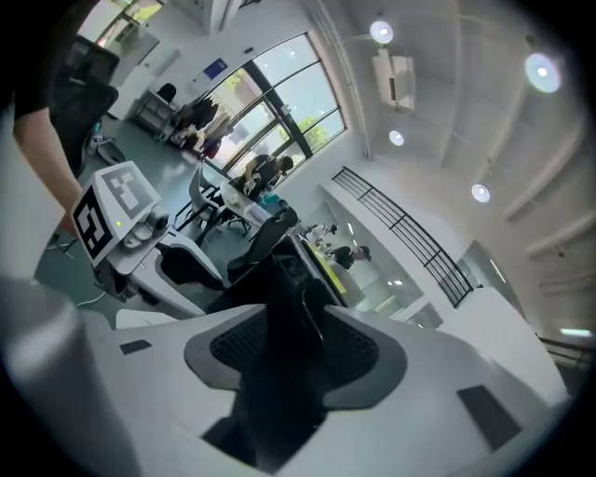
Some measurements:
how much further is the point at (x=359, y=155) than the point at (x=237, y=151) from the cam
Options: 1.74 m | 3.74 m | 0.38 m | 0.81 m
1.74 m
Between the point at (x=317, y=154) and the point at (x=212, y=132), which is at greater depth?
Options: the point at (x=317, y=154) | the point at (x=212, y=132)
the point at (x=317, y=154)
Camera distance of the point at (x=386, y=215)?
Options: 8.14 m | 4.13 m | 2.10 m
4.13 m
